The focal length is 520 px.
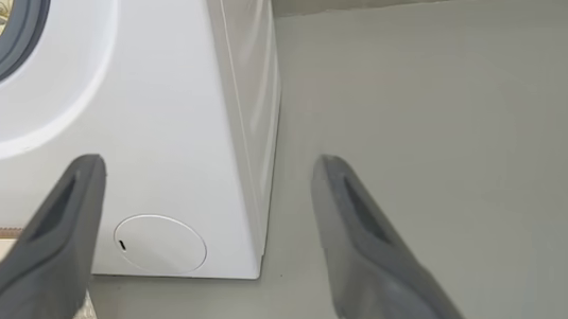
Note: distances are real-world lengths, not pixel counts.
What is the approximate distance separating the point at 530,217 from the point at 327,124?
12.26 inches

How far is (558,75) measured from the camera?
92.8 cm

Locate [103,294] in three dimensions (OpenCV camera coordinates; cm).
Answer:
(-22.1, 16.6, 64.1)

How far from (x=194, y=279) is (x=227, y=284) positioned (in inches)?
1.67

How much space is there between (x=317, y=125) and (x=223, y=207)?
1.201 feet

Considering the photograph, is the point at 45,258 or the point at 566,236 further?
the point at 566,236

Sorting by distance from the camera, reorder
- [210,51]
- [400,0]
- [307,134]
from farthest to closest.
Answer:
1. [400,0]
2. [307,134]
3. [210,51]

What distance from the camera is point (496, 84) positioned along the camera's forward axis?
92.6 centimetres

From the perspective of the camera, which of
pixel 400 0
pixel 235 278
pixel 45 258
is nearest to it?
pixel 45 258

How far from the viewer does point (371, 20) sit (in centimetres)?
115.6

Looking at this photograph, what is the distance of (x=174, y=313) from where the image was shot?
2.024 feet

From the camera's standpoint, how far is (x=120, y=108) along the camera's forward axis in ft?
1.52

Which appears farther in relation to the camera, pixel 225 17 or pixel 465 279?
pixel 465 279

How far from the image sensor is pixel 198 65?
1.402ft

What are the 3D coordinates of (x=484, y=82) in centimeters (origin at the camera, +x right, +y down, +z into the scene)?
(33.2, -13.3, 93.4)

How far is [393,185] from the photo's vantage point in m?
0.76

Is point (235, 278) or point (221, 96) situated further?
point (235, 278)

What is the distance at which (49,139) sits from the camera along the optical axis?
491 mm

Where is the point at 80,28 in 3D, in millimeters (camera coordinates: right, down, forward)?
(-177, -114, 426)

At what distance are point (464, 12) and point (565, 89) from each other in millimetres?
330

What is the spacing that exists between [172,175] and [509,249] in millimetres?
395

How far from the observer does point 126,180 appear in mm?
525

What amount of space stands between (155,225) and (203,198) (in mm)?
73
